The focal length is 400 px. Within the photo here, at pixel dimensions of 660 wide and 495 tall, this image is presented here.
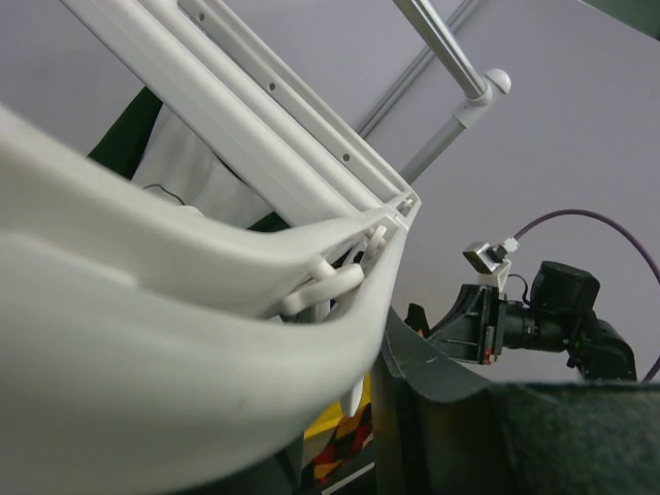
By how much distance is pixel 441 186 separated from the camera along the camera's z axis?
1.024 metres

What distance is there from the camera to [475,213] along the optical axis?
96.1 cm

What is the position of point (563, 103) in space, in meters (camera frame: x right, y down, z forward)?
(0.507, -0.321, 0.886)

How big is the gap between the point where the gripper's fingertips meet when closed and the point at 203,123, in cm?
10.8

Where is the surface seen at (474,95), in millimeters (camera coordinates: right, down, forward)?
(139, -152, 398)

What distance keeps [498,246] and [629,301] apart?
429 mm

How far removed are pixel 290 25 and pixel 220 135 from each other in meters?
0.786

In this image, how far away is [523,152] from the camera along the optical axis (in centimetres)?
91.9

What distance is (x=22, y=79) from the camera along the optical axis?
680 mm

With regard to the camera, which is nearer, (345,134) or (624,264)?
(345,134)

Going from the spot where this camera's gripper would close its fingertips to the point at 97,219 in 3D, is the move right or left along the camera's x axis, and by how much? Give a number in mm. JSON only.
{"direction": "left", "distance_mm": 31}

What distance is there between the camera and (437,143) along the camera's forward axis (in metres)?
0.441

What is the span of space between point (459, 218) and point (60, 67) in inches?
34.18

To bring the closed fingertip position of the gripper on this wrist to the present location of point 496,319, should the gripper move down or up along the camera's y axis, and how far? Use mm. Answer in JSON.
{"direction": "down", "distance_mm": 71}

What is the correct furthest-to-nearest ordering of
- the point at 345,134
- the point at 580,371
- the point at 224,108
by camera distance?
1. the point at 580,371
2. the point at 345,134
3. the point at 224,108

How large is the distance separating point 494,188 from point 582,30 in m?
0.395

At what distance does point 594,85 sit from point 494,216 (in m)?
0.342

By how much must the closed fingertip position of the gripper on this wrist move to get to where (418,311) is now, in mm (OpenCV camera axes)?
(111, 67, 395)

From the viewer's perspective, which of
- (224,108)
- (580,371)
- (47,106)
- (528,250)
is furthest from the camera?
(528,250)

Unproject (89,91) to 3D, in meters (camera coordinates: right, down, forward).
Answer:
(-0.461, -0.294, 0.746)

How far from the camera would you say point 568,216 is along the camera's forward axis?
0.845m

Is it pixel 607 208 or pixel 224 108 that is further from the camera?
pixel 607 208

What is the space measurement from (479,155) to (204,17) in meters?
0.827

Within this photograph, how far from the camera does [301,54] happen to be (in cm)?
91.9

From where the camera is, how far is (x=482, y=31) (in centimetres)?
105.2

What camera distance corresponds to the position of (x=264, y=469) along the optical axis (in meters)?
0.066

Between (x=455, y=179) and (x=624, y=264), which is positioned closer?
(x=624, y=264)
